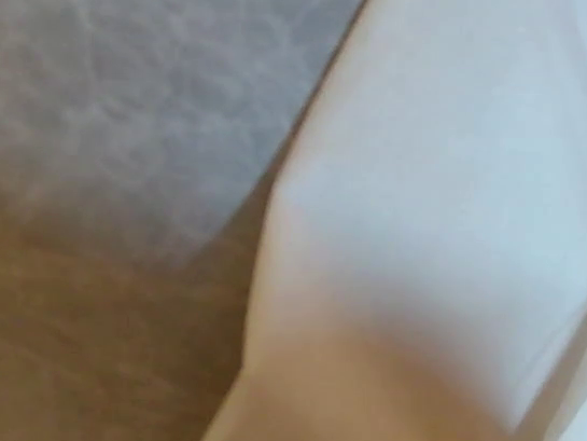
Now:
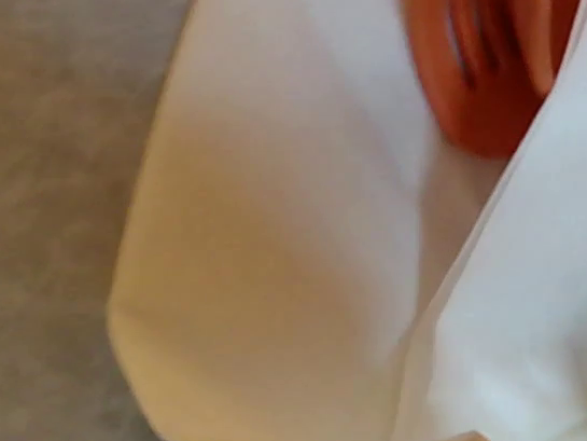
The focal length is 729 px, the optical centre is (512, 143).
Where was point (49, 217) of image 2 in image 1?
[173, 172]
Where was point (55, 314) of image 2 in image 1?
[170, 302]
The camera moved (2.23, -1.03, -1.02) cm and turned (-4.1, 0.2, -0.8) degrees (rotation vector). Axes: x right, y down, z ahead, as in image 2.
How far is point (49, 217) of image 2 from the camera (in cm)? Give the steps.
In image 1: (173, 172)
Lens distortion: too large to triangulate
Estimated depth ~ 6.8 cm
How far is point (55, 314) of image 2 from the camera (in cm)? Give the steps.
In image 1: (170, 302)
Lens distortion: too large to triangulate
Estimated depth ~ 7.0 cm
